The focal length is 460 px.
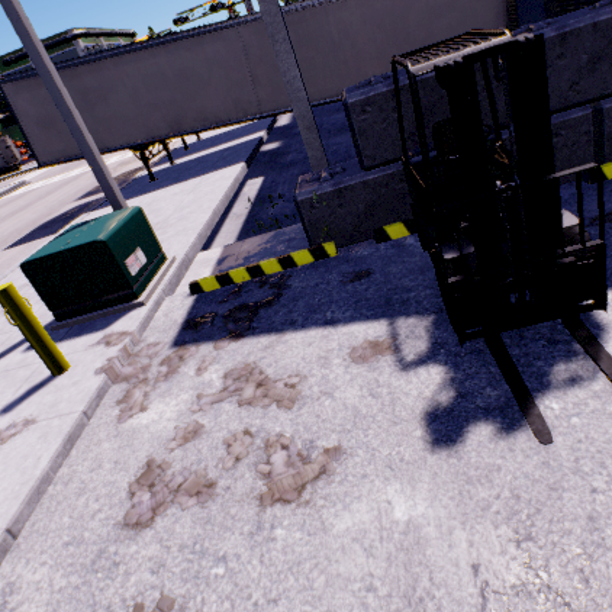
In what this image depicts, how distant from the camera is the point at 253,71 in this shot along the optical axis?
13.7 m

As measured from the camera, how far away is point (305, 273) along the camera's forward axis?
615 centimetres

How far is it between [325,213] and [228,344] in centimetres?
233

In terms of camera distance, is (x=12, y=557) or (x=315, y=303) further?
(x=315, y=303)

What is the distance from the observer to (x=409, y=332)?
4.34 metres

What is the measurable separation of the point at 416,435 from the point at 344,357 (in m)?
1.20

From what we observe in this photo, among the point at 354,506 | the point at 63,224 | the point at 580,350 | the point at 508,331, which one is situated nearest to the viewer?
the point at 354,506

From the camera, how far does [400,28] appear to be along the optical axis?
12.8 meters

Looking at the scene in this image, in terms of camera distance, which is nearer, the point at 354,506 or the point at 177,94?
the point at 354,506

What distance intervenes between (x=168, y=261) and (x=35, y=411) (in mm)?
3172

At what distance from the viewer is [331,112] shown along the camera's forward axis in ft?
68.6

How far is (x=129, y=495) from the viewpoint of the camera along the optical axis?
3804 millimetres

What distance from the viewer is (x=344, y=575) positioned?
106 inches

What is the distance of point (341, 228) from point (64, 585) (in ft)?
15.8

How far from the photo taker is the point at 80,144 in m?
7.14

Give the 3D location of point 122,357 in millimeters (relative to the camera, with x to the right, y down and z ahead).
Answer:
(-2167, 591, 5649)

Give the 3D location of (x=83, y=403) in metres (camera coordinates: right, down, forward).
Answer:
(-2.27, 0.98, 4.91)

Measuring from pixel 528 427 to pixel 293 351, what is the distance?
231cm

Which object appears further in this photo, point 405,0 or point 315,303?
point 405,0

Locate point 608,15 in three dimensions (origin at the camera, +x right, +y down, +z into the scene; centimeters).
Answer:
(345, -332, 496)

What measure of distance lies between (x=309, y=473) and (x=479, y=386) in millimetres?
1415

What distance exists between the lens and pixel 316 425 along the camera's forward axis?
3.74 metres

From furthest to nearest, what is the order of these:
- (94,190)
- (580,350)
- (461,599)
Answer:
(94,190) → (580,350) → (461,599)
